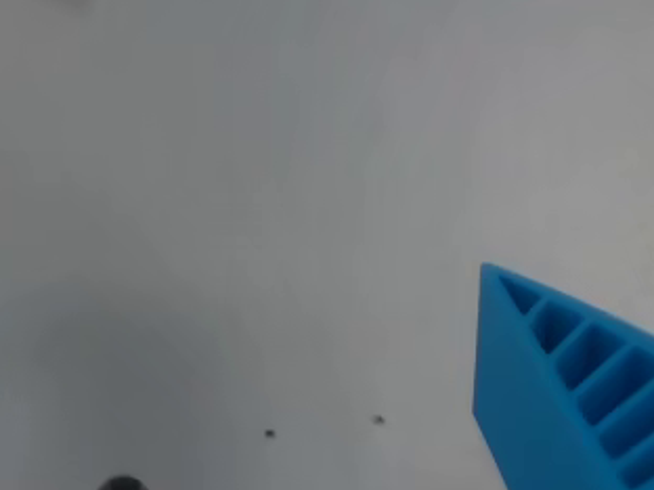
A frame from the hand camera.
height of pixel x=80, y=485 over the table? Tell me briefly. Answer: Measured up from the table, pixel x=80, y=485 is at 0.0 centimetres.
